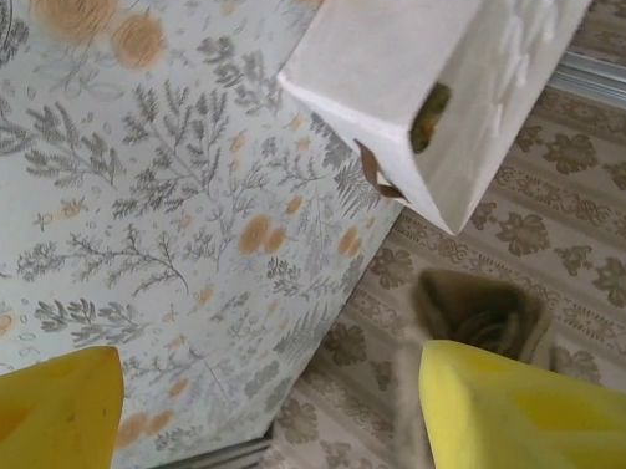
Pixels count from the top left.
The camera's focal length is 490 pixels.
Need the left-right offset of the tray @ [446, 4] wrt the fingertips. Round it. 11 cm right
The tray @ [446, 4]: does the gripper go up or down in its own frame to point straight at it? up
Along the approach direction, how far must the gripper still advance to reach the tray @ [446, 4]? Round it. 25 cm
